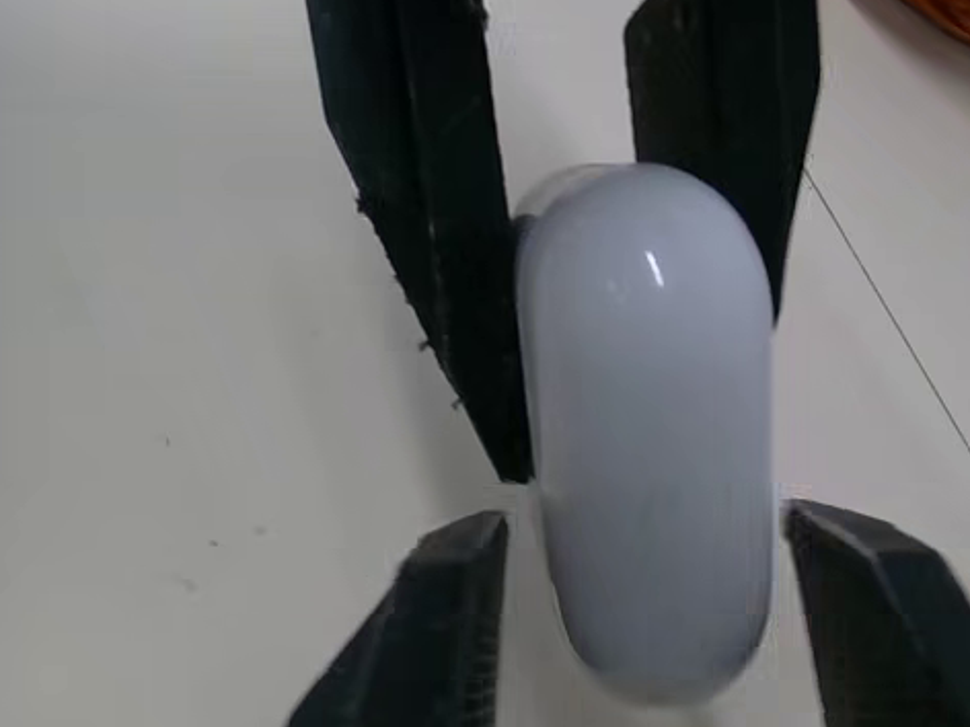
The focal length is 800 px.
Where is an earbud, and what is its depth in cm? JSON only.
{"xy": [644, 284], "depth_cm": 7.0}
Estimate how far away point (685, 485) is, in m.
0.077
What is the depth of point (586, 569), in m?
0.081
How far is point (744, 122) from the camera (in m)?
0.091
